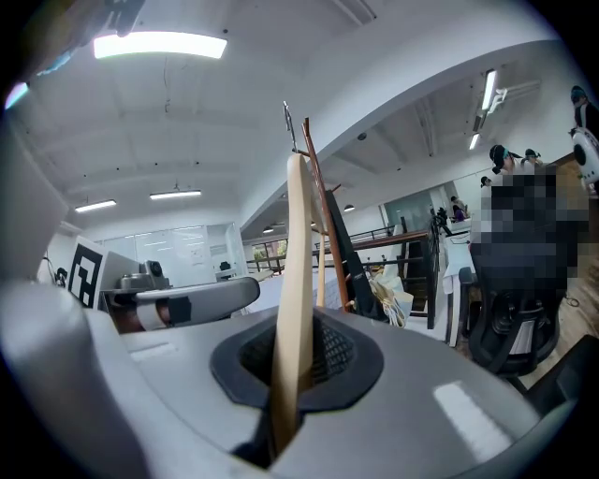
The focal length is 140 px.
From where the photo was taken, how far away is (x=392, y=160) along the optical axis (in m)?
3.96

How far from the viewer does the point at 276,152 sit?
2.32 metres

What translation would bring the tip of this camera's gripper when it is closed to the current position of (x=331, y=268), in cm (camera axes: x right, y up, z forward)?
(35.5, -33.4, 153.6)

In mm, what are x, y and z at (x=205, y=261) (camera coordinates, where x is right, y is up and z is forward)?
(-2824, -748, 3575)

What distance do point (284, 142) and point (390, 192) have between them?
4.64 m

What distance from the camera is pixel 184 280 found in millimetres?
3123

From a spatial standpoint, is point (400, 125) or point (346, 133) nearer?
point (346, 133)

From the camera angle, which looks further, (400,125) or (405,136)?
(405,136)

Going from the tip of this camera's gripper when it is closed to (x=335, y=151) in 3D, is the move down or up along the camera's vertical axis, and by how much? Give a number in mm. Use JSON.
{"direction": "up", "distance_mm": 1094}

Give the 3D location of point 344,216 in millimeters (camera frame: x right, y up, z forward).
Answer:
(2259, 1031, 7335)

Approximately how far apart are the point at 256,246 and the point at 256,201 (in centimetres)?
352.4

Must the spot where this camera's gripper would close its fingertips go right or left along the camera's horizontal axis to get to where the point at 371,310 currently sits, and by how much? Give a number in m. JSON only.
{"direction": "right", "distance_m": 0.270}

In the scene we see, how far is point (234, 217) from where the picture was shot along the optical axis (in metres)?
4.31

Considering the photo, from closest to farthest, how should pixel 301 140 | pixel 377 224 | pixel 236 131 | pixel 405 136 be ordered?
pixel 301 140 < pixel 236 131 < pixel 405 136 < pixel 377 224

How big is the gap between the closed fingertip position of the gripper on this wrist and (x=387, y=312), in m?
0.53

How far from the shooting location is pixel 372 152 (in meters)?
3.64

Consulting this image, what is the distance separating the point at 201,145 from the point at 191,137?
0.31m

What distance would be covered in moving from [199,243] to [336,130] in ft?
14.12

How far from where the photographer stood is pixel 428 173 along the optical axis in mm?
3566

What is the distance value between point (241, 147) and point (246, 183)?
1051mm

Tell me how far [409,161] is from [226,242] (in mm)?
6811

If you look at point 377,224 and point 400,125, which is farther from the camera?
point 377,224

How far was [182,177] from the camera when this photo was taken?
9.603ft

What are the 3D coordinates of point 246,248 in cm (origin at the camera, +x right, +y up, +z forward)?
(-249.7, -56.3, 598.9)

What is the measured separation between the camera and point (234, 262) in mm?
4324

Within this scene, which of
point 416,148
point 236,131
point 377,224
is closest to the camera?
point 236,131

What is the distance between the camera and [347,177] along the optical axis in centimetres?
517.6
